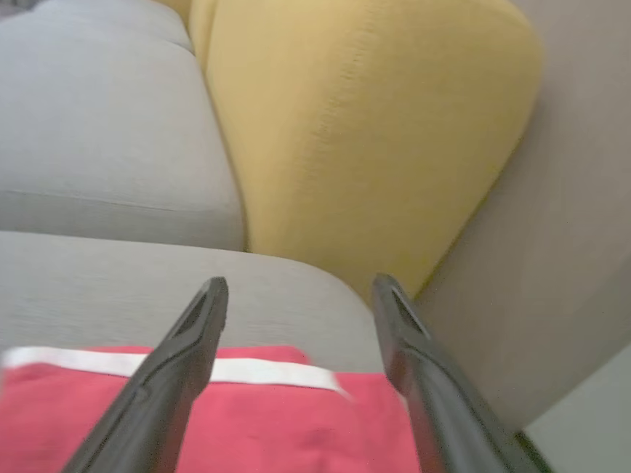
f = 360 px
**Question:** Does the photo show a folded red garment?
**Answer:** Yes.

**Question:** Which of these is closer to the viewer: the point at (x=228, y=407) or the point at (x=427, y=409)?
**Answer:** Comparing how far the point at (x=228, y=407) and the point at (x=427, y=409) are from the camera, the nearer is the point at (x=427, y=409).

